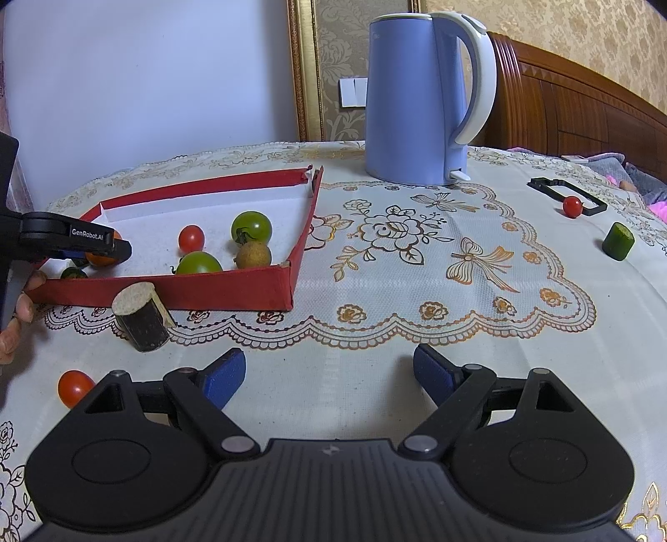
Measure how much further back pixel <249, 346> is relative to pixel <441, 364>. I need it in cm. Roughly 7.1 cm.
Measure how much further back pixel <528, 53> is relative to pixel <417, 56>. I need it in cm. Roughly 40.8 cm.
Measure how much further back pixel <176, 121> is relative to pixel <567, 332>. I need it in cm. Roughly 68.5 cm.
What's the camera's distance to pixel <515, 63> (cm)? It's about 70.7 cm away.
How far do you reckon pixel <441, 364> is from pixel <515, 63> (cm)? Roughly 110.9 cm in a straight line.
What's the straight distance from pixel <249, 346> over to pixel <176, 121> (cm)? Straight line: 98.0 cm.
